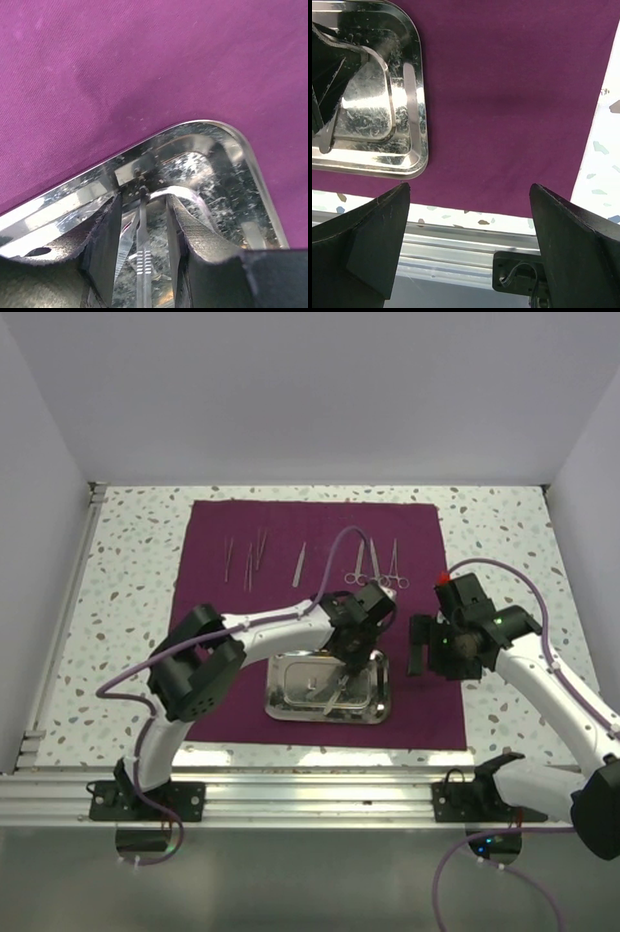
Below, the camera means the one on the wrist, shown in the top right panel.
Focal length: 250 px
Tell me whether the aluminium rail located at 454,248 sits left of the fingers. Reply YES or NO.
YES
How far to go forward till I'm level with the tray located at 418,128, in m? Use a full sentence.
The remaining forward travel before the fingers are even with the tray located at 418,128 is 0.095 m.
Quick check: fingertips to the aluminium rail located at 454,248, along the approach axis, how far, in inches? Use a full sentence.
Measured along the approach axis, the fingertips are short of the aluminium rail located at 454,248 by 1.5 in.
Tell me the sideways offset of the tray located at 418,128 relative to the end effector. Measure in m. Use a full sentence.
To be in line with the tray located at 418,128, the fingertips should slide 0.050 m left.
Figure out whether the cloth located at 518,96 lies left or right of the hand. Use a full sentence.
To grasp the cloth located at 518,96, the jaws have to slide right.
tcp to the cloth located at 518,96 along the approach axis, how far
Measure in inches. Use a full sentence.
Counting only the direction the gripper points, the cloth located at 518,96 is ahead of the jaw tips by 3.7 in.
